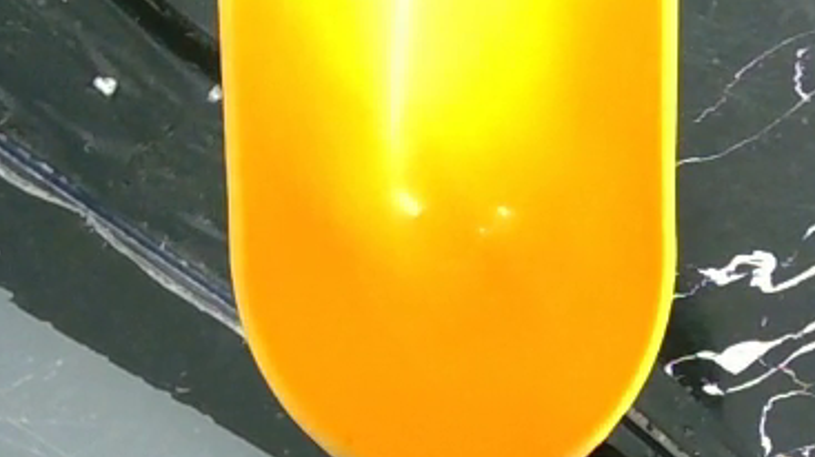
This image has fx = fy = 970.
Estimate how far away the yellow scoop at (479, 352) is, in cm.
12.9
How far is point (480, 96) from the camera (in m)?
0.14
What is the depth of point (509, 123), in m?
0.14
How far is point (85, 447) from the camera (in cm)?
38.8
